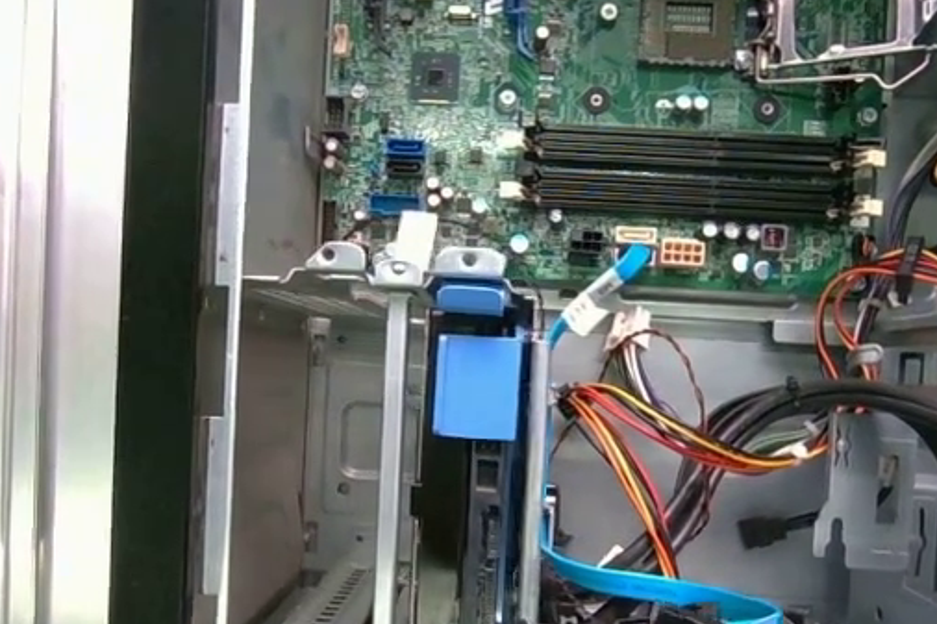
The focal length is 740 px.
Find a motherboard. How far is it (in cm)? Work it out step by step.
Position in the image: (558, 93)
Endpoints: (326, 115), (882, 115)
Size in pixels = 882 - 326 = 556 px
True size ≈ 24.2 cm
Depth = focal length · true size / size in pixels = 740 · 24.2 / 556 = 32.2 cm
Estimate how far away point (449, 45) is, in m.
0.32
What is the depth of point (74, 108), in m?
0.35
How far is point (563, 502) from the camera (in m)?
0.34
